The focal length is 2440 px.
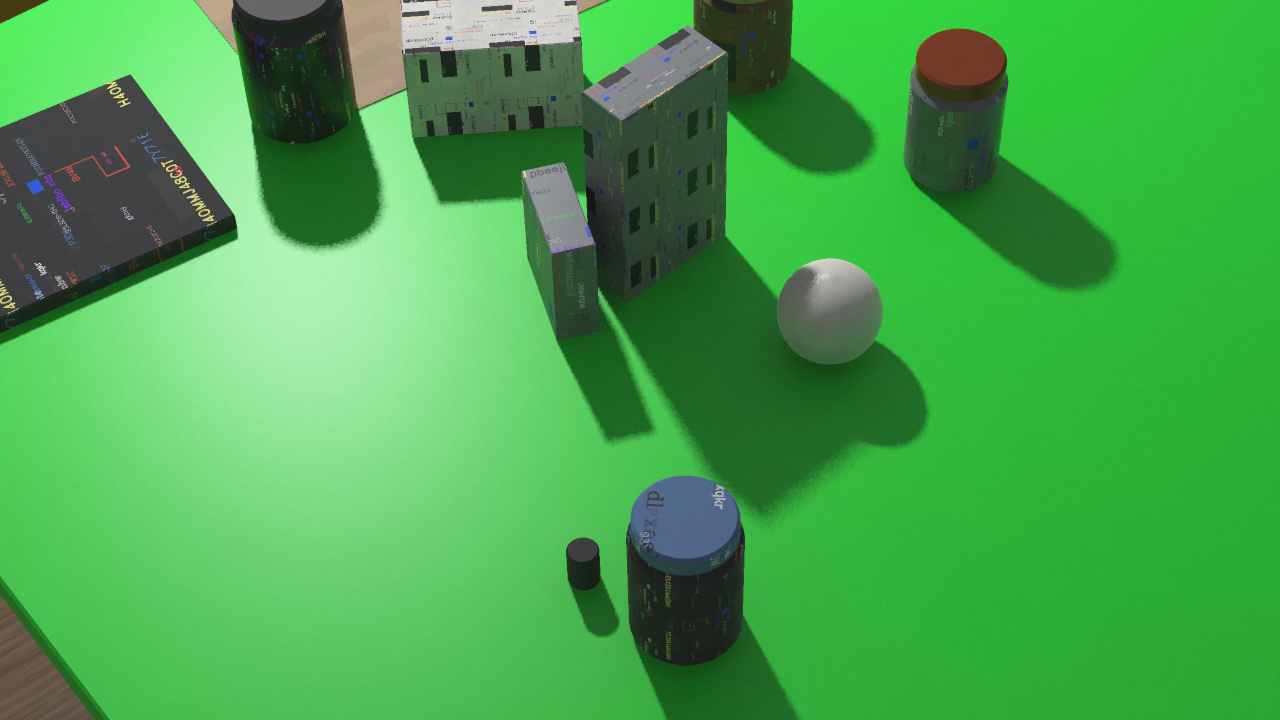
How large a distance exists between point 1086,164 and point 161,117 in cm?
63.7

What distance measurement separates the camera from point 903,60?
1730 mm

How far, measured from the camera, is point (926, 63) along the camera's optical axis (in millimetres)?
1583

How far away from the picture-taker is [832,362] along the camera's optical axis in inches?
59.93

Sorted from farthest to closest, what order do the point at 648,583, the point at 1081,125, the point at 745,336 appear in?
1. the point at 1081,125
2. the point at 745,336
3. the point at 648,583

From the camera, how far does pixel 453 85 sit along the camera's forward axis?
1651 mm

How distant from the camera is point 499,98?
5.458 ft

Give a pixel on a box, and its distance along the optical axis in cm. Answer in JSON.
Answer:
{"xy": [491, 65], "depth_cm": 164.0}

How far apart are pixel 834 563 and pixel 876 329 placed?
16.0cm

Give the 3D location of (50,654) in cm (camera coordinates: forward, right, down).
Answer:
(142.8, -34.6, 17.3)

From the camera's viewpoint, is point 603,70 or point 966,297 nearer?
point 966,297

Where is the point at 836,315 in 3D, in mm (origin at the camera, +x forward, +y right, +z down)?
(1498, 121, -27)

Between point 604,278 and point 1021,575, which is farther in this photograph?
point 604,278

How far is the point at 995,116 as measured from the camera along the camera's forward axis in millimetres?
1596

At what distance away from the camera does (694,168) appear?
1547 millimetres

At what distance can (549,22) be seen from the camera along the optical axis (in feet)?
5.396

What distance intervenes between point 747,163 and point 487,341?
0.234 m

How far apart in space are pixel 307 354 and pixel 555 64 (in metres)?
0.265

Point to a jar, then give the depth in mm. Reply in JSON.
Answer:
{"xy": [685, 570], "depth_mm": 1327}
